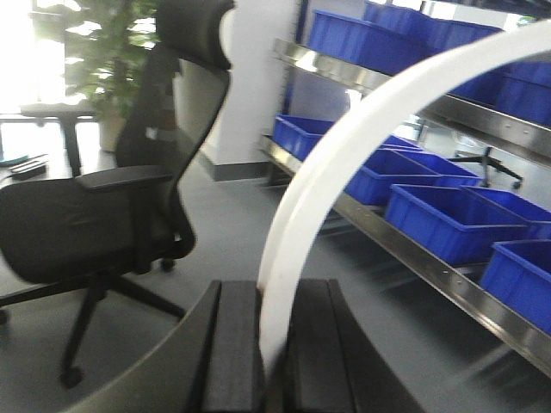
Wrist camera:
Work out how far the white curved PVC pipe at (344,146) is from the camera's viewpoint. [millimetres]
89 millimetres.
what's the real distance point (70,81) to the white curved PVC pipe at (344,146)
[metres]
2.624 metres.
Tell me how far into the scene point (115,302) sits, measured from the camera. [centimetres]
155.8 centimetres.
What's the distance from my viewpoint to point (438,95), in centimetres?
9.0 centimetres.
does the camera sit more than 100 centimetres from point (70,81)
Yes.
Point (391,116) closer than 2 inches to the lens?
No.
